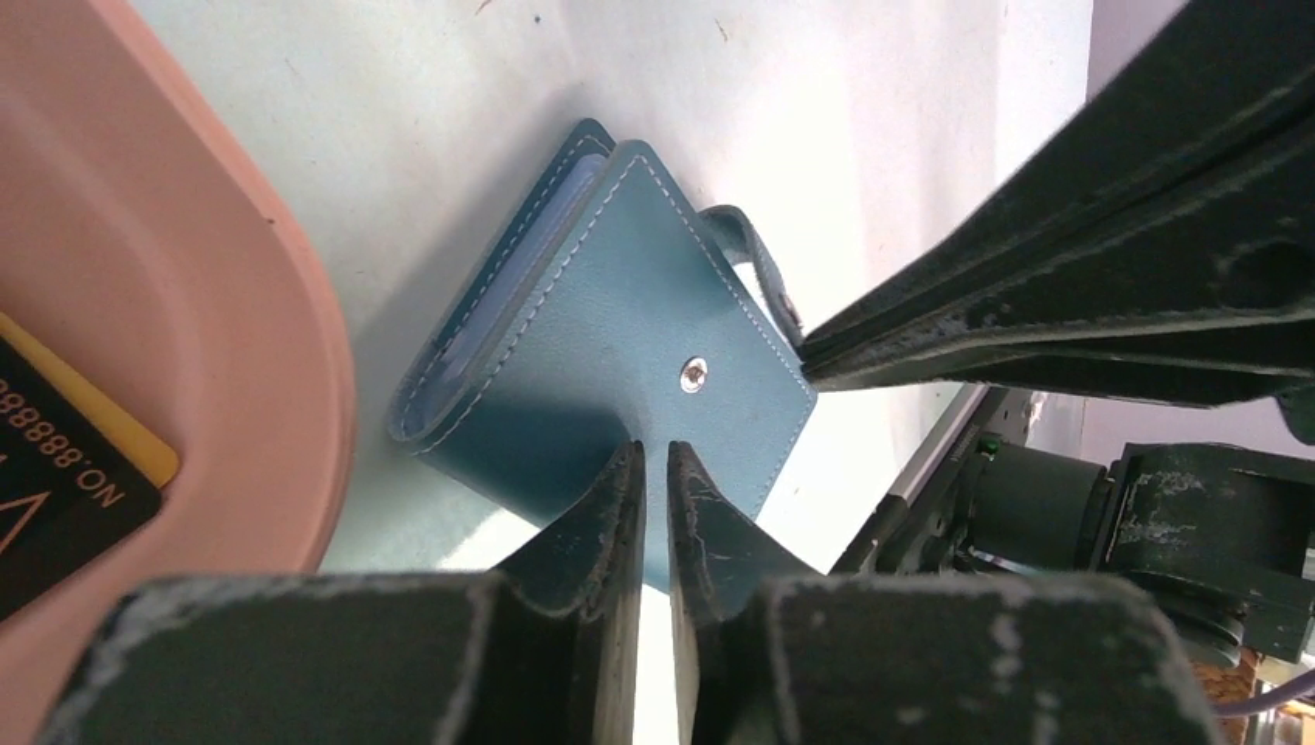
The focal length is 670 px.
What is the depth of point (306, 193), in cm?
10.5
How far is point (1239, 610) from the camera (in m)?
0.263
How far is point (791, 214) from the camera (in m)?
0.208
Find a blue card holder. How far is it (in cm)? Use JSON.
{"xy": [605, 345], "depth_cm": 13.4}
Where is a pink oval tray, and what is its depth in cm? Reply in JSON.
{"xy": [166, 283], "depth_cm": 8.7}
